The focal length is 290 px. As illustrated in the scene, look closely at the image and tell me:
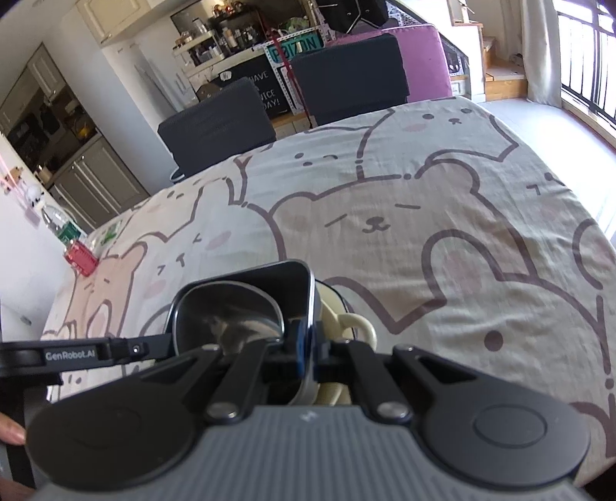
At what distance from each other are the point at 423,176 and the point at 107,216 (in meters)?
3.062

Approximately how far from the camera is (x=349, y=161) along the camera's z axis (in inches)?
18.63

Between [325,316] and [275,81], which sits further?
[275,81]

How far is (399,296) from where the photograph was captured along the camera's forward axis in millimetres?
296

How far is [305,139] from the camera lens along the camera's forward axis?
1.878ft

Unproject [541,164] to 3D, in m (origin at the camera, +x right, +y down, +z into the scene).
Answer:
(0.371, -0.154, 0.322)

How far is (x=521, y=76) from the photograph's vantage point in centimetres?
153.6

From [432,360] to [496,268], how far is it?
0.853ft

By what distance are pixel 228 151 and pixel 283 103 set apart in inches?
46.94

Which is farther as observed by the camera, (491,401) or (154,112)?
(154,112)

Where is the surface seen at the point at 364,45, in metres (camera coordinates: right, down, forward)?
(0.187, -0.722, 0.744)

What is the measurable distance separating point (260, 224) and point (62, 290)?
687mm

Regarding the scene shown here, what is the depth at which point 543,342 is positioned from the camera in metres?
0.203

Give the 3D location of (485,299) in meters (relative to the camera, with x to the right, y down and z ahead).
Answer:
(0.184, 0.040, 0.256)

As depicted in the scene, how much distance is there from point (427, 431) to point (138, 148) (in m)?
2.555

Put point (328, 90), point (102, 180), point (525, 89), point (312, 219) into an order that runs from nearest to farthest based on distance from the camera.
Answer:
point (312, 219)
point (328, 90)
point (525, 89)
point (102, 180)

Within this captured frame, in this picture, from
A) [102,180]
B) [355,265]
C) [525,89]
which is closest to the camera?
[355,265]

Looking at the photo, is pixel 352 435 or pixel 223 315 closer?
pixel 352 435

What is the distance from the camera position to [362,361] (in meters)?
0.081

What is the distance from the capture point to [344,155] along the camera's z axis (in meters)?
0.490

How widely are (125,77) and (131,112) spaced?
30.5cm

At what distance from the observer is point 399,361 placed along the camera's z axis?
0.081 meters

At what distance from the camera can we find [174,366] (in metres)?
0.074
